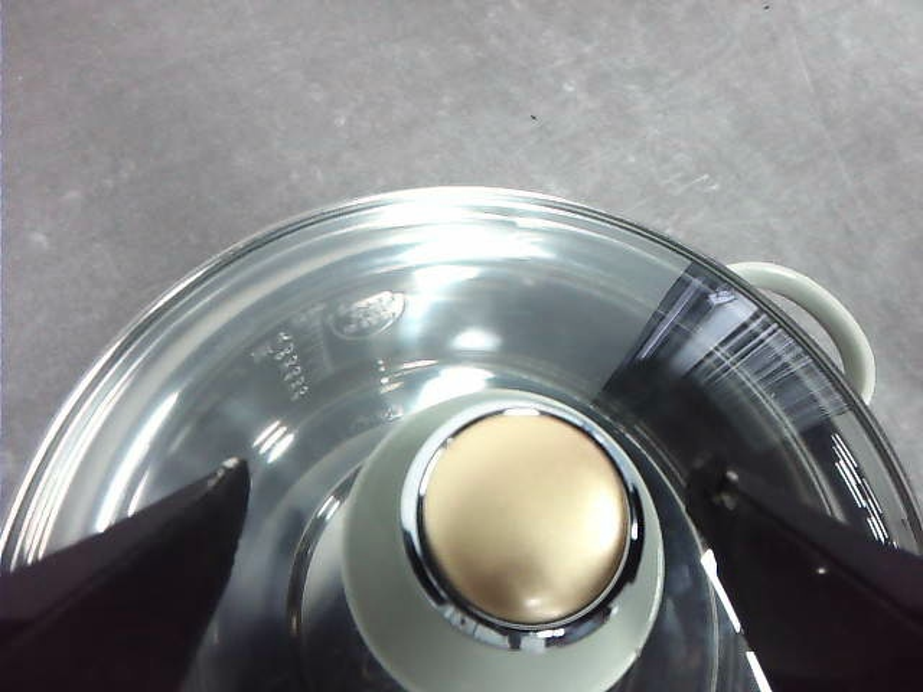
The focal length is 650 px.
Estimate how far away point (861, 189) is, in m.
0.432
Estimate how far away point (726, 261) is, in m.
0.396
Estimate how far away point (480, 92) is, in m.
0.437
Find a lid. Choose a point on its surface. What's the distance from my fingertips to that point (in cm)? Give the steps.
Where the fingertips would meet: at (471, 478), depth ≈ 13.3 cm
Lid: at (369, 313), depth ≈ 22.1 cm
Ahead = object depth - fingertip depth = 22.1 - 13.3 = 8.8 cm
Right of the fingertips ≈ -3.4 cm
Down from the fingertips ≈ -3.8 cm
Distance = sqrt(ahead^2 + right^2 + down^2) = sqrt(8.8^2 + (-3.4)^2 + (-3.8)^2) = 10.2 cm
